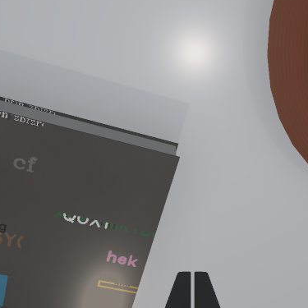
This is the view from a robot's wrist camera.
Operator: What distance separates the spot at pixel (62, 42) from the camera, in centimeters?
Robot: 21.6 centimeters
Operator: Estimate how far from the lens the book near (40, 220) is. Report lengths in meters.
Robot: 0.235 meters
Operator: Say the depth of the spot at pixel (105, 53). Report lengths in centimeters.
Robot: 21.8 centimeters
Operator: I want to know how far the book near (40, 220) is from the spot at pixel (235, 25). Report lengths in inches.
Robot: 6.8 inches
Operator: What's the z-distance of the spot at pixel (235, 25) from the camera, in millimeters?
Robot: 208 millimeters
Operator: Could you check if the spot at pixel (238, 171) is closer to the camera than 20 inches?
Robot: yes
